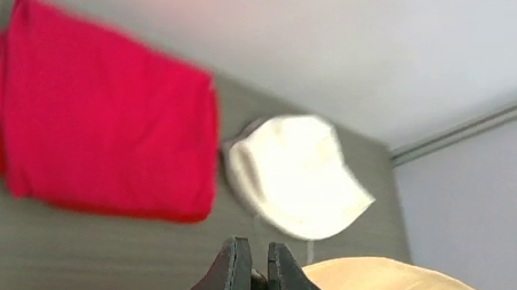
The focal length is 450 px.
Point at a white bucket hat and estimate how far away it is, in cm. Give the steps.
Location: (287, 171)
Edges: (262, 121), (327, 236)
Size in the image = sqrt((327 - 262)^2 + (236 - 121)^2) = 132 px
Real size: about 22.2 cm
Distance = focal length * real size / size in the image = 450 * 22.2 / 132 = 75.7 cm
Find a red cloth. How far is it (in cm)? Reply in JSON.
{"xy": [102, 126], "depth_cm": 50.5}
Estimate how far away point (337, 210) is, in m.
0.77
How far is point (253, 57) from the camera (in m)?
0.69
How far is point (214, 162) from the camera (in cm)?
58.8
